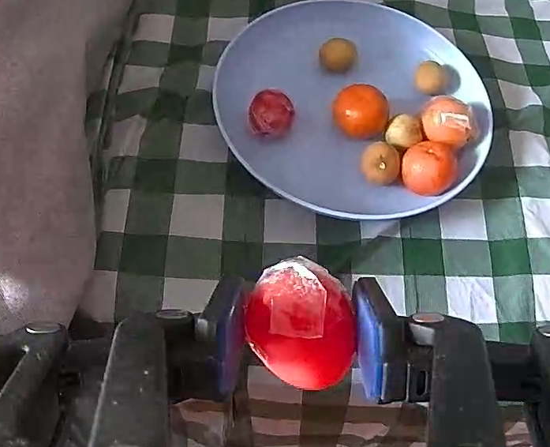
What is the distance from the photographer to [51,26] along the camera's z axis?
0.29 m

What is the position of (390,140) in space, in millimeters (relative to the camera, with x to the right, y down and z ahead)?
(77, -55, 388)

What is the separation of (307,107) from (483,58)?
16.4 centimetres

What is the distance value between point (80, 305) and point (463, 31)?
1.228 ft

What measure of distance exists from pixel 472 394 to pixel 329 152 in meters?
0.32

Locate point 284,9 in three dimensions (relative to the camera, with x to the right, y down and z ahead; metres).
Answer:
(0.006, -0.163, 0.430)

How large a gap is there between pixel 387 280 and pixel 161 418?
0.30m

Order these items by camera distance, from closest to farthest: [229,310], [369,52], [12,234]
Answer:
1. [229,310]
2. [12,234]
3. [369,52]

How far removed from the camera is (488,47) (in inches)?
18.16

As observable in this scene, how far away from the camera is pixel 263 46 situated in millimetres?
419

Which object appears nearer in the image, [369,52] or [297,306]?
[297,306]

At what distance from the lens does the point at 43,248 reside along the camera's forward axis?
0.28 metres

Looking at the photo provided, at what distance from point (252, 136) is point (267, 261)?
0.280 ft

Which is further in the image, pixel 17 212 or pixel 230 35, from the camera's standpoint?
pixel 230 35

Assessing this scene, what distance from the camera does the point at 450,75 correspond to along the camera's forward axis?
16.59 inches

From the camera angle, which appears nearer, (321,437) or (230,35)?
(321,437)

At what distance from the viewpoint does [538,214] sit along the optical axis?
0.38 metres

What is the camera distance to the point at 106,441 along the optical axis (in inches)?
2.66

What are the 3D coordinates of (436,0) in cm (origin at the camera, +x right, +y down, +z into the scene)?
(14.5, -19.8, 48.7)

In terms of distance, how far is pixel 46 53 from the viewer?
28.8cm

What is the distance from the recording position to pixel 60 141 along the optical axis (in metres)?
0.29

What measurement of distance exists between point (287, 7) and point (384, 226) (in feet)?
0.62

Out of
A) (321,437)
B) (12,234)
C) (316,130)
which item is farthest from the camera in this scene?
(316,130)
